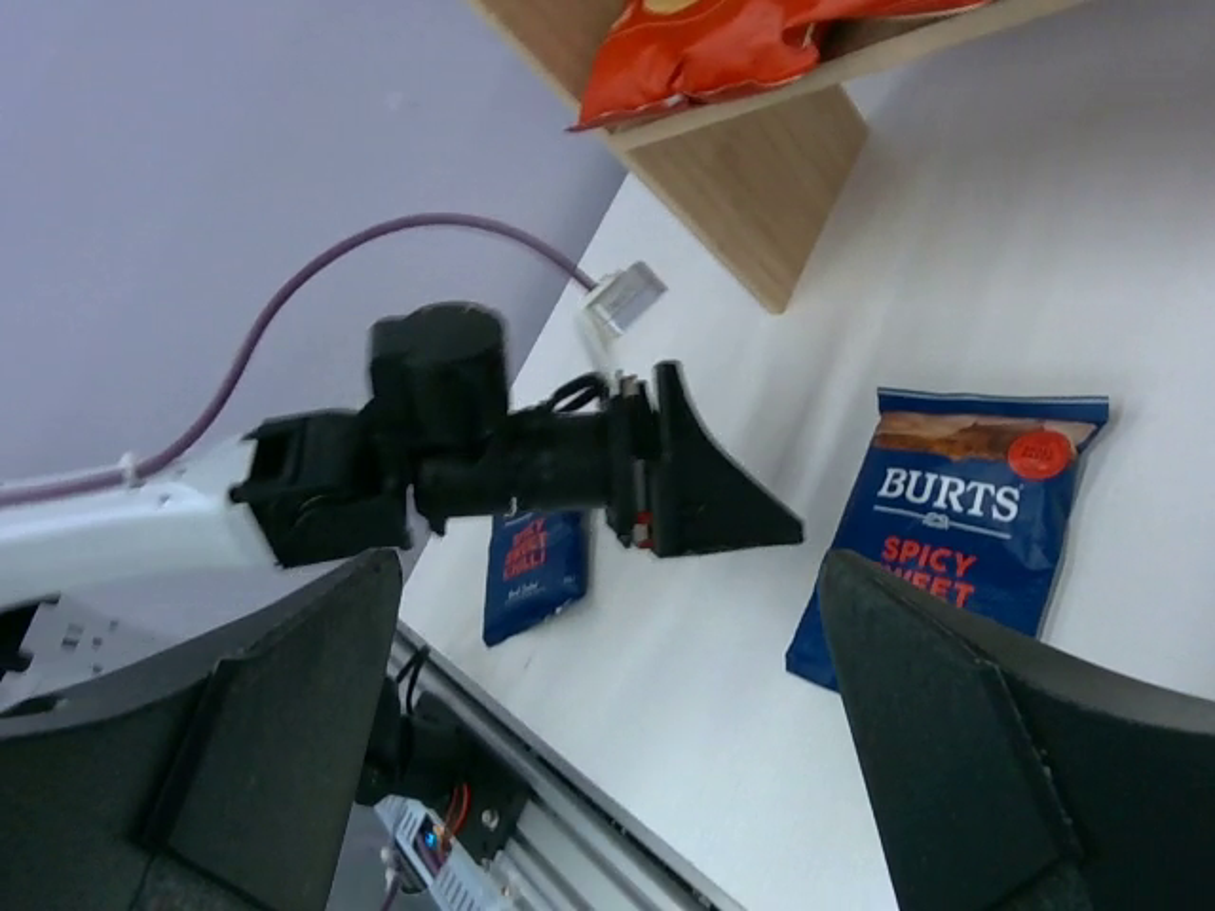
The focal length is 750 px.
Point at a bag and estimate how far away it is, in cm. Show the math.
Pixel: (963, 492)
Edges: (867, 451), (1068, 517)
Span in the image = √((1068 − 867)² + (517 − 451)²) = 212 px
Real span ≈ 11.9 cm
Depth = focal length × real span / span in the image = 750 × 11.9 / 212 = 42.1 cm
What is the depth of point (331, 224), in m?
0.804
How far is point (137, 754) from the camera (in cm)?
6.7
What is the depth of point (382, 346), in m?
0.361
